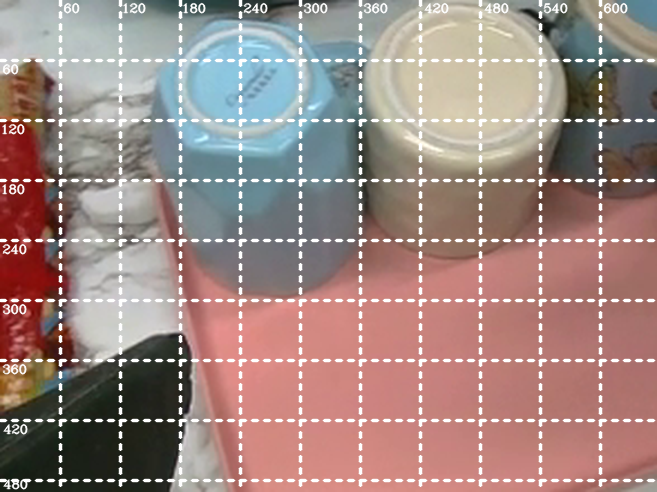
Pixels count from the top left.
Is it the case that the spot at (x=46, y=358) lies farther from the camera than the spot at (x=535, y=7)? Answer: No
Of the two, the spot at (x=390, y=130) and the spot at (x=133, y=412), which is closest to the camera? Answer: The spot at (x=133, y=412)
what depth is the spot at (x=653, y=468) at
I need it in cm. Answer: 36 centimeters
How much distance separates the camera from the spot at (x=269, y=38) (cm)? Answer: 33 centimeters
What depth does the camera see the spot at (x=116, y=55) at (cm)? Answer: 47 centimeters
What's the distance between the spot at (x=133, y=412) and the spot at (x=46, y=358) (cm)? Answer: 27 centimeters
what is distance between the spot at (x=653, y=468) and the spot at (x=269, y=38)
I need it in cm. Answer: 23 centimeters
